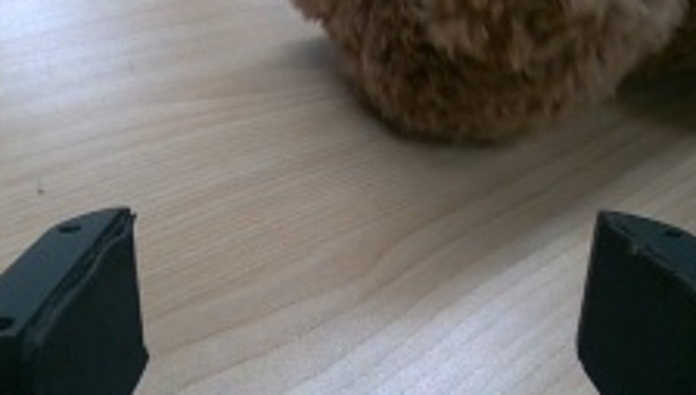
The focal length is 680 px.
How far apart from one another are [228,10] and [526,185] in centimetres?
16.5

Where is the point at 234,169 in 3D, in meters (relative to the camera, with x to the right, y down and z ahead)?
(-0.043, -0.010, 0.255)

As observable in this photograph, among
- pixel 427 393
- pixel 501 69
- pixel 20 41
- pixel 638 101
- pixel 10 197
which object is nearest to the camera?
pixel 427 393

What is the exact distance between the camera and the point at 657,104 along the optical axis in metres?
0.33

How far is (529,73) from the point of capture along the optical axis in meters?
0.26

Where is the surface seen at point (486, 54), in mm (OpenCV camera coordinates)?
(50, -51, 252)

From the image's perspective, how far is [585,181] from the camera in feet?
0.93

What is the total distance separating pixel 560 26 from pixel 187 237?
0.488 feet

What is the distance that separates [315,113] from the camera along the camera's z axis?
286 millimetres

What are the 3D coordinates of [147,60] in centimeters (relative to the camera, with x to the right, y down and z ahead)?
(-8.7, -5.9, 29.5)

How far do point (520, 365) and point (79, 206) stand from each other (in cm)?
15.7

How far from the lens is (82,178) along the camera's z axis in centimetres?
23.9

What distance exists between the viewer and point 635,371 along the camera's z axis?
94 millimetres

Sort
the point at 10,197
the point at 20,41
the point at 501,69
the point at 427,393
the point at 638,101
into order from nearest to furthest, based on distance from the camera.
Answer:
the point at 427,393, the point at 10,197, the point at 501,69, the point at 20,41, the point at 638,101

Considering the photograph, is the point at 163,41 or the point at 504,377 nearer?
the point at 504,377

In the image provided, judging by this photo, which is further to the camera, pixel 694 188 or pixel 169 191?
pixel 694 188

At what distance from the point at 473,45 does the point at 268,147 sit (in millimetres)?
85

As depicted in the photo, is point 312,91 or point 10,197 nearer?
point 10,197

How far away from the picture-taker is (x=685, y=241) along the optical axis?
0.10 meters

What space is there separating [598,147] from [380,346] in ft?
0.49

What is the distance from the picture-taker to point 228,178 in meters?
0.25

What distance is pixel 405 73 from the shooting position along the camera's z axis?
26.9cm

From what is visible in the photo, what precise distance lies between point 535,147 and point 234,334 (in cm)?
15.9
